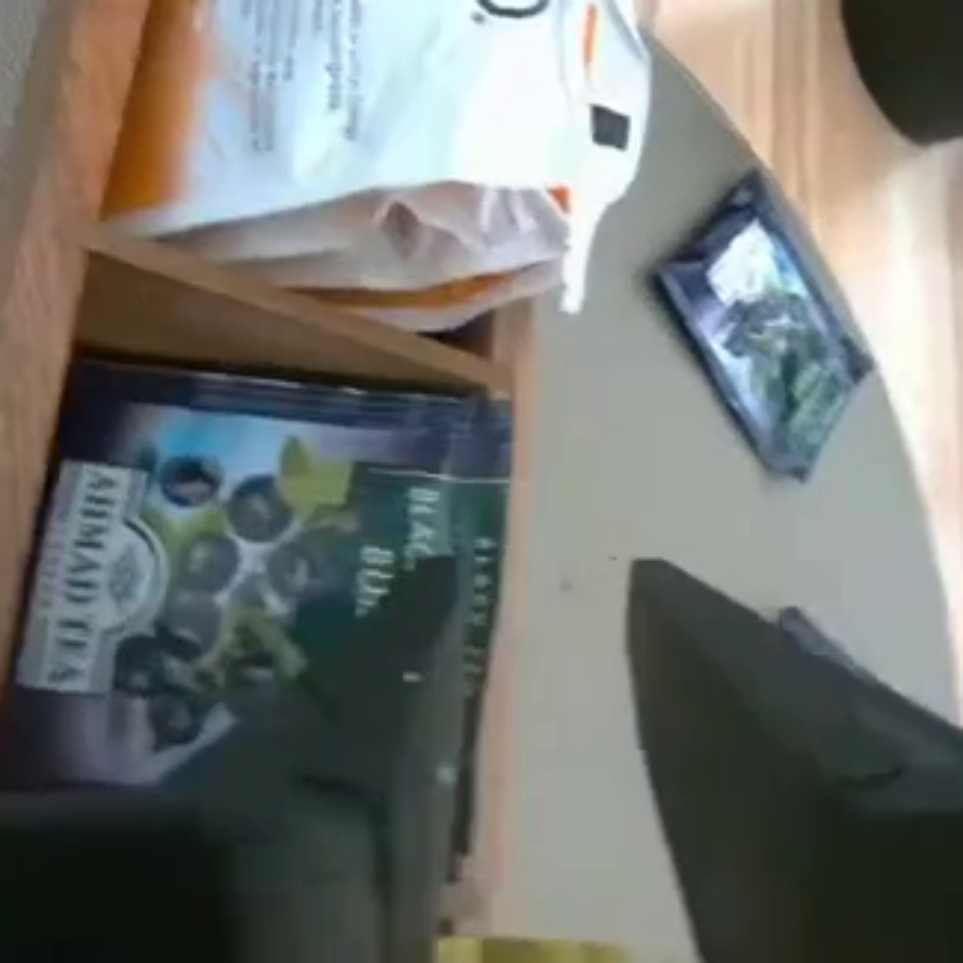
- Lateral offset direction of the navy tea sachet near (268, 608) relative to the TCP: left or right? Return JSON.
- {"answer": "left"}
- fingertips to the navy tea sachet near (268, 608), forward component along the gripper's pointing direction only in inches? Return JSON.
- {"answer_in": 0.9}
